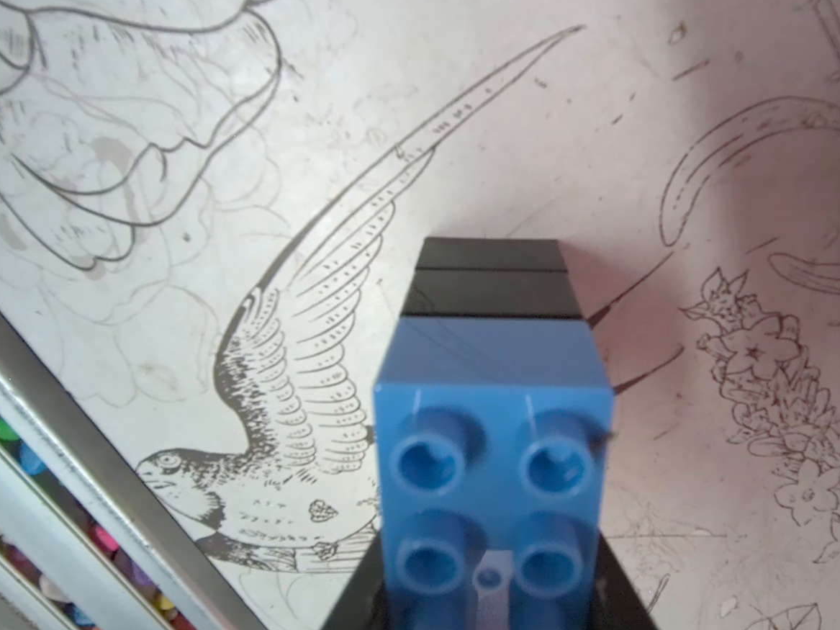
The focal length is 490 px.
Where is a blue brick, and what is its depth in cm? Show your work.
Location: (491, 394)
Edges: (383, 516), (597, 516)
Span in the image = 597 - 383 = 214 px
True span: about 3.1 cm
Distance = focal length * true span / span in the image = 490 * 3.1 / 214 = 7.1 cm
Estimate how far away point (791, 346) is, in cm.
12.7
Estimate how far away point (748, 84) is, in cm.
10.5
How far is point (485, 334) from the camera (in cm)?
7.7
